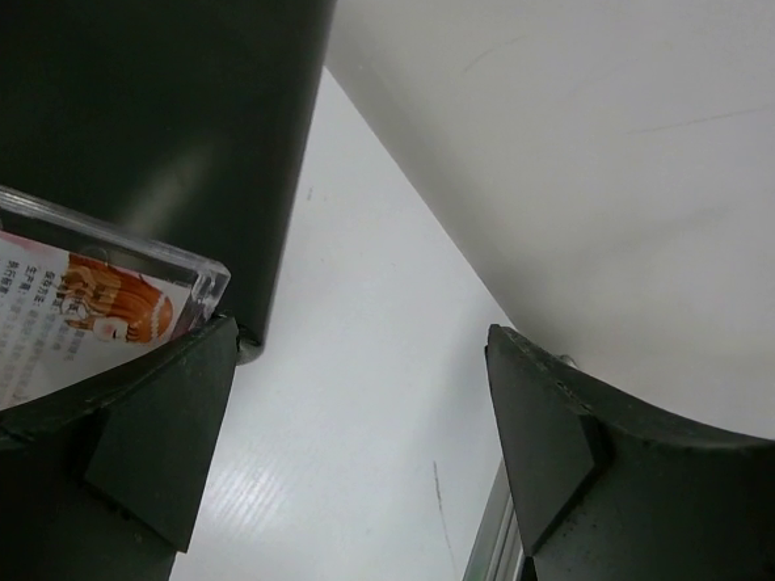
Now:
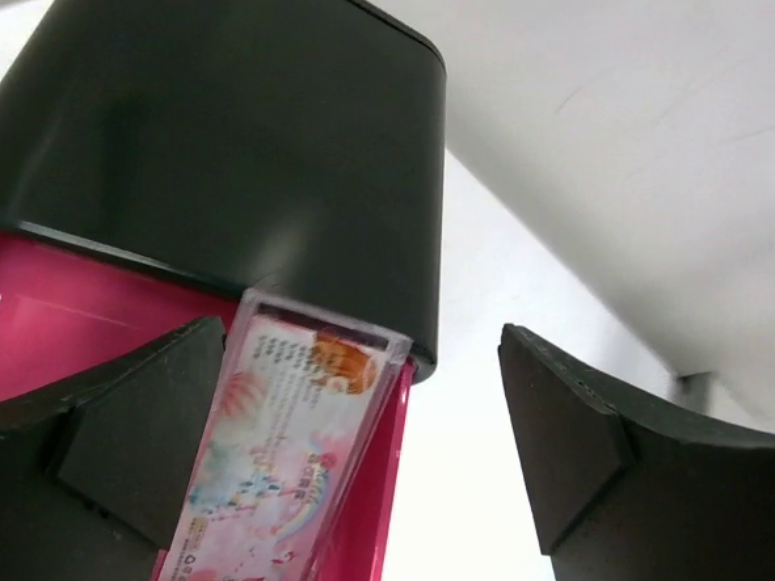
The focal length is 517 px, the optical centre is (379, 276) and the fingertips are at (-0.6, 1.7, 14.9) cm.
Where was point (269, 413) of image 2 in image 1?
out of view
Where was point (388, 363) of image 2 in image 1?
[192, 302]
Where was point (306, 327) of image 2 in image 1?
[52, 244]
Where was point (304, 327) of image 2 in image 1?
[50, 244]
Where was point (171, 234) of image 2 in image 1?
out of view
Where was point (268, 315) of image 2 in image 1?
out of view
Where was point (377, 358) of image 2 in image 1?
[174, 295]
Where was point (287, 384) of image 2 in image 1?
[25, 325]
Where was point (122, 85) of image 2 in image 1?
out of view
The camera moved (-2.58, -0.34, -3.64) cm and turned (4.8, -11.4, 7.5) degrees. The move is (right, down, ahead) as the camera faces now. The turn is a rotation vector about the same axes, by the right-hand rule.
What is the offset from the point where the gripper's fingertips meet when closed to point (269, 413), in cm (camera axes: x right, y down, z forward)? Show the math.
In image 1: out of view, so can't triangulate
Depth: about 17.3 cm
Right of the camera = (x - centre x) * depth / focal length = (269 - 379) * 17.3 / 517 = -3.7 cm
Down from the camera = (y - centre y) * depth / focal length = (413 - 276) * 17.3 / 517 = 4.6 cm
From the fingertips = (right, down, depth) - fingertips = (-3.7, 4.6, 17.3) - (-0.6, 1.7, 14.9) = (-3.1, 2.9, 2.4) cm
Between the fingers? no
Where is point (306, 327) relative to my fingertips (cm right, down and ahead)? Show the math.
In image 1: (52, 244)
Lens distortion: small
Corrected for the turn = (52, 244) rotated by (-4.8, 11.4, -7.5) degrees = (182, 321)
Parallax in x = 182 - 306 = -124 px
Pixels from centre = 182 - 379 = -197 px
Depth = (focal length * move right - pixels from centre * move ahead) / parallax = (517 * (-2.58) - (-197) * (-3.64)) / (-124) = (-1333.86 - 717.08) / (-124) = -2050.94 / (-124) = 16.5 cm
Right of the camera = (x - centre x) * depth / focal length = (306 - 379) * 16.5 / 517 = -2.3 cm
Down from the camera = (y - centre y) * depth / focal length = (327 - 276) * 16.5 / 517 = 1.6 cm
From the fingertips = (right, down, depth) - fingertips = (-2.3, 1.6, 16.5) - (-0.6, 1.7, 14.9) = (-1.7, -0.1, 1.6) cm
Between the fingers? maybe
